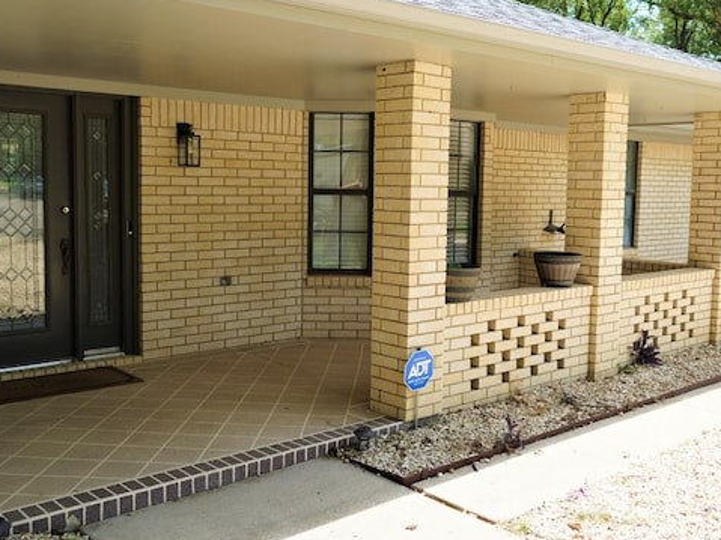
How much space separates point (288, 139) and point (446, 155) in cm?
286

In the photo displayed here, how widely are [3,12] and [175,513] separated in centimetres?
265

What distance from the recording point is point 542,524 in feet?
12.6

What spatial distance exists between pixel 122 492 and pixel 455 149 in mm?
5899

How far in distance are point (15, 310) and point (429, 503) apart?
3897 mm

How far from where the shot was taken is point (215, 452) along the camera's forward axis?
4.47 metres

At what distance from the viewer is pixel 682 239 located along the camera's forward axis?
515 inches

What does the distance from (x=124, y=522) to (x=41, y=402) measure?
6.53ft

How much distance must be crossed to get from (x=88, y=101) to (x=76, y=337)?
200 cm

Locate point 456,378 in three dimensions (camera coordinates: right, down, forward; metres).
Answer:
(0.69, 0.77, 5.45)

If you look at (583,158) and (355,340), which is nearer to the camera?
(583,158)

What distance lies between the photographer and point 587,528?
3.82 meters

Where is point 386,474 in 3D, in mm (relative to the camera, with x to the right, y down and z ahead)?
(147, 1173, 4383)

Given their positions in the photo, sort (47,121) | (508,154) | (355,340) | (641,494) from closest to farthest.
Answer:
(641,494), (47,121), (355,340), (508,154)

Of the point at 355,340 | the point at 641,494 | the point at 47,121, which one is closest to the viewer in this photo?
the point at 641,494

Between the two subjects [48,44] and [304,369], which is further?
[304,369]

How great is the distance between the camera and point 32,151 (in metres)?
6.15

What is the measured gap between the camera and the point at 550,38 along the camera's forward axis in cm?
480

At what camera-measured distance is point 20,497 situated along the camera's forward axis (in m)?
3.79

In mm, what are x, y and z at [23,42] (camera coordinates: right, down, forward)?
(-2045, -1379, 4578)

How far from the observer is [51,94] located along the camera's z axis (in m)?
6.15

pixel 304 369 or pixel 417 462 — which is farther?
pixel 304 369

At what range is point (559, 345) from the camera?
20.9 ft
